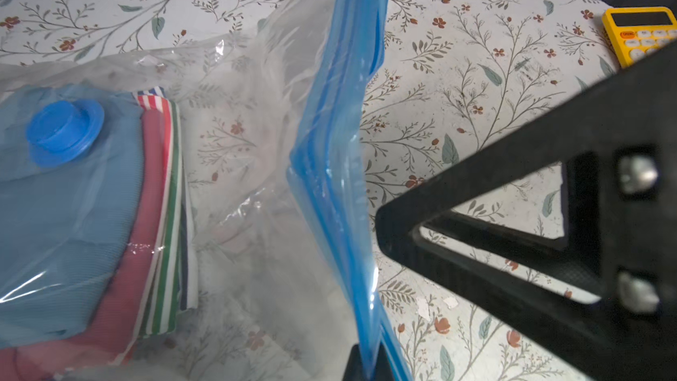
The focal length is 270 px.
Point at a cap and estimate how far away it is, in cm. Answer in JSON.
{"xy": [63, 129], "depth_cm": 17.8}
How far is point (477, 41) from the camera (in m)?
0.323
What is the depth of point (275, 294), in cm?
21.5
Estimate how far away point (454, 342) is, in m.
0.210
